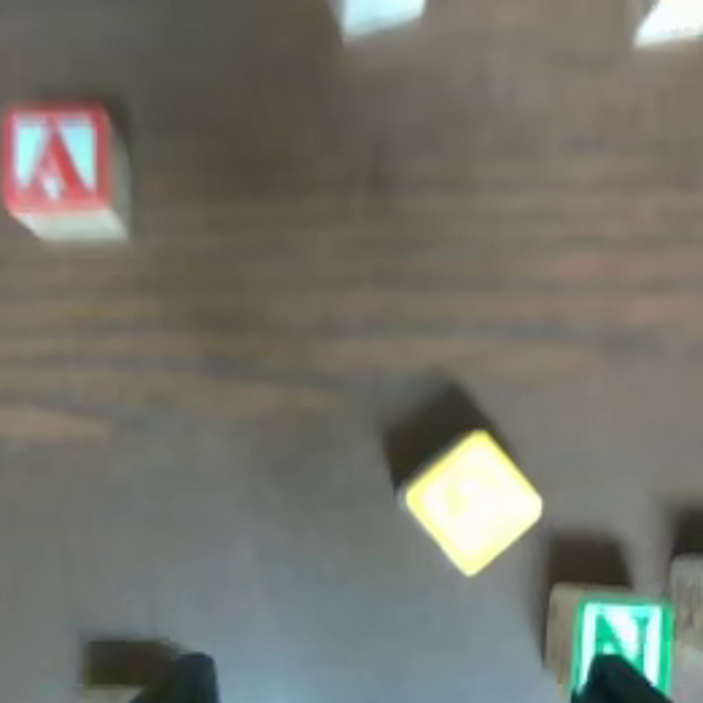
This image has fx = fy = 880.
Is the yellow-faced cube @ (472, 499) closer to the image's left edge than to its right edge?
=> no
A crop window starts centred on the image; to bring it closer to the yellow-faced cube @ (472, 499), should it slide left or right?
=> right
